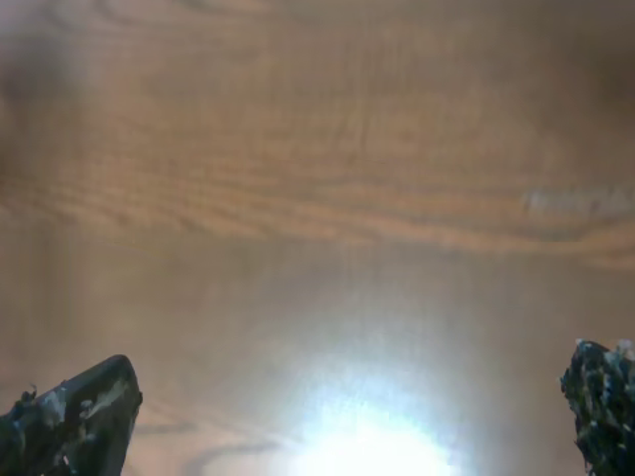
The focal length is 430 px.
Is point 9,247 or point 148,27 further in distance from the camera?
point 9,247

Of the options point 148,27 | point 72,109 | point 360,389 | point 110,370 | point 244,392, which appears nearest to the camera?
point 110,370

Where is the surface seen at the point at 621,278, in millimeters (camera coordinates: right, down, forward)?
(210, 28, 284)

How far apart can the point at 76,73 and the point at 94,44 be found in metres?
0.039

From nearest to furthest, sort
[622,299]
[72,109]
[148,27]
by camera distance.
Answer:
[622,299], [148,27], [72,109]

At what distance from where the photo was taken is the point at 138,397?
99 millimetres

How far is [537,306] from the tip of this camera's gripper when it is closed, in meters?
0.259

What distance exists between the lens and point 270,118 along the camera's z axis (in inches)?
15.66

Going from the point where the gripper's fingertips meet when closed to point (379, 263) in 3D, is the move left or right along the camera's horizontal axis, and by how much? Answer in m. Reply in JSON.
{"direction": "right", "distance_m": 0.046}

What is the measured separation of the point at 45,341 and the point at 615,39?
60.4 cm

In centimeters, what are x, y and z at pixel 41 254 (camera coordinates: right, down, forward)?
(-30.9, 1.9, 49.5)

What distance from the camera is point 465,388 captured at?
0.317m

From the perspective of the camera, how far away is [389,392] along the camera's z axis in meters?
0.338

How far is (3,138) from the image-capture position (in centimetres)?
53.6

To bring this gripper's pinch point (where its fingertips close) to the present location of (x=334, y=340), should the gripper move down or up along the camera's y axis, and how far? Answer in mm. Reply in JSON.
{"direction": "down", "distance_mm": 51}

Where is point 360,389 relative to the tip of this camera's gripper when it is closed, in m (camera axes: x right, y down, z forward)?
(0.030, 0.089, 0.253)

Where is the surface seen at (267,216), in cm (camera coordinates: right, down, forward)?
(-4.4, -2.0, 39.1)

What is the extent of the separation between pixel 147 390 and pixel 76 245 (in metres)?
0.178

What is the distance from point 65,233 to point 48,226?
28 millimetres

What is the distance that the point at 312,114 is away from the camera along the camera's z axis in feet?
1.252

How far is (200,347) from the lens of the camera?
40.8 cm

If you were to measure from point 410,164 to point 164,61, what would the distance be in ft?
0.932

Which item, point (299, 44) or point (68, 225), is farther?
point (68, 225)

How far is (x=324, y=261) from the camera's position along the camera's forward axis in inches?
14.45

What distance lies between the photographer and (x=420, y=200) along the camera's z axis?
0.340 meters

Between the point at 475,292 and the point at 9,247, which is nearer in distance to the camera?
the point at 475,292

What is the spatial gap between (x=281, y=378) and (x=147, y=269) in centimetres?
17.7
